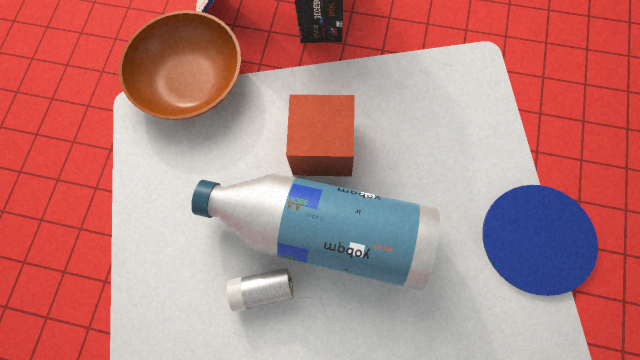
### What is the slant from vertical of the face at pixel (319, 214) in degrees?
about 88 deg

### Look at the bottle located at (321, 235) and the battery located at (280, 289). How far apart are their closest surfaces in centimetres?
about 0.9 centimeters

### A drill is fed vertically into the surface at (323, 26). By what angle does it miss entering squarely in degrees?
about 90 deg

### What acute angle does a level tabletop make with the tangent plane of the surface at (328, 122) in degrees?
about 0 deg

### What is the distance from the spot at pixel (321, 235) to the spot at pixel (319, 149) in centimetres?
about 7.1 centimeters

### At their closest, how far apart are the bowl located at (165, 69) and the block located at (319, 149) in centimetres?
about 5.9 centimeters

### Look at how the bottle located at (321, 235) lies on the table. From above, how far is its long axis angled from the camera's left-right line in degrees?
about 13 deg

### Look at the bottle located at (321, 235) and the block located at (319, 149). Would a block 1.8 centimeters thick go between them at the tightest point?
no

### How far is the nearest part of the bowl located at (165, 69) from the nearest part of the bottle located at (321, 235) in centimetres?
about 6.3 centimeters

